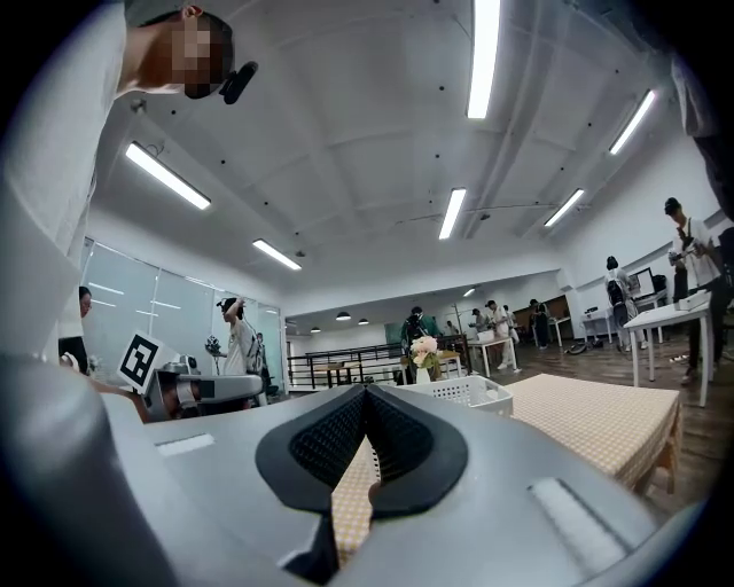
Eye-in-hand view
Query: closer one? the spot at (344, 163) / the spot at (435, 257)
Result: The spot at (344, 163)
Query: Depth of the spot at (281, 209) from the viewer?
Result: 2.87m
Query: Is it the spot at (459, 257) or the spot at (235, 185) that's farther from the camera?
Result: The spot at (459, 257)
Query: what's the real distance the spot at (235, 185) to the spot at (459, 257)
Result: 4.90m
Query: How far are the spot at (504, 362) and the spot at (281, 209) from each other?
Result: 5.73m
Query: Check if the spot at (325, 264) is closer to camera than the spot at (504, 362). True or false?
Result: False
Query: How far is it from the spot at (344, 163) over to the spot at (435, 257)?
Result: 3.00m
